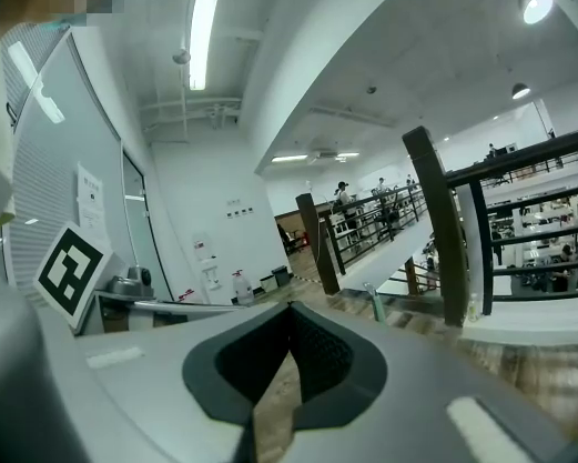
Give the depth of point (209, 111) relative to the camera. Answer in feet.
8
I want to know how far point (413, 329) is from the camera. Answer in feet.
3
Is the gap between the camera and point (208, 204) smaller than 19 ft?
Yes
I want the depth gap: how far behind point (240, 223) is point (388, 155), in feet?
9
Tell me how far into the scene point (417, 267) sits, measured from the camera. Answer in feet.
11
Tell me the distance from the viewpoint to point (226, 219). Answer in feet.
9
